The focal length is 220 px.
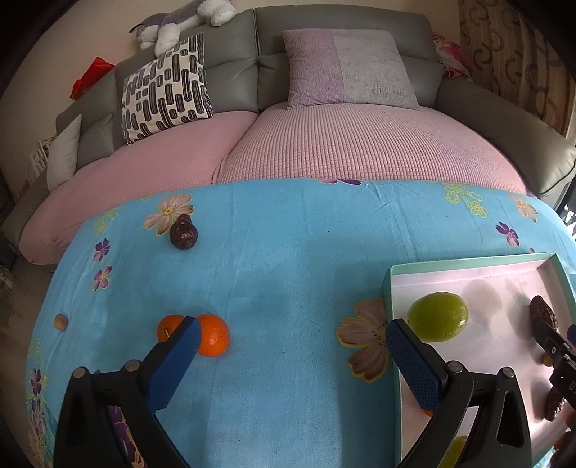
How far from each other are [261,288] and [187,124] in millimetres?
686

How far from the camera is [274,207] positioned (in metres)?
0.27

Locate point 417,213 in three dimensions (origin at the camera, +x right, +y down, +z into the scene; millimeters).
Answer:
(155, -50, 238)

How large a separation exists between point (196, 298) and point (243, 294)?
5.0 cm

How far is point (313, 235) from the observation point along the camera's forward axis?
0.23 m

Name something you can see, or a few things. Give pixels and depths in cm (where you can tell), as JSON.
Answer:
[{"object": "tray", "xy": [468, 260], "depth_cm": 15.8}, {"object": "small brown ball", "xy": [60, 321]}, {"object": "dark wrinkled date", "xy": [184, 234], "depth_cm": 22.8}, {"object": "green apple", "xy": [437, 316], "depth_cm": 12.9}, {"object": "blue flowered cloth", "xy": [288, 259], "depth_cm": 21.9}]

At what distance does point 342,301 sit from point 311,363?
0.06 meters

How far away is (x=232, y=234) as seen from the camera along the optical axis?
0.810 ft

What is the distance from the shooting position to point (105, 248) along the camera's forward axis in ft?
0.85

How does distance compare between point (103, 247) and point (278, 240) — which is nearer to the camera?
point (278, 240)

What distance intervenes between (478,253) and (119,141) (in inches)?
53.27

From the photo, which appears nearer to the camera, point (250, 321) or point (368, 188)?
point (250, 321)

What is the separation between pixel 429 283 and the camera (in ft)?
0.58

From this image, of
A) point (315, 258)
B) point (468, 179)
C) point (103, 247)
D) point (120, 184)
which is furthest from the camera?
point (120, 184)

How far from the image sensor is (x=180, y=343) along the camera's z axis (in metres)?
0.08

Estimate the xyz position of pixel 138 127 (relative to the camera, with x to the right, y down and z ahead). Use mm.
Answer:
(-558, -460, 559)

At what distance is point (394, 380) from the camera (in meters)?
0.13

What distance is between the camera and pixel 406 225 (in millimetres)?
228
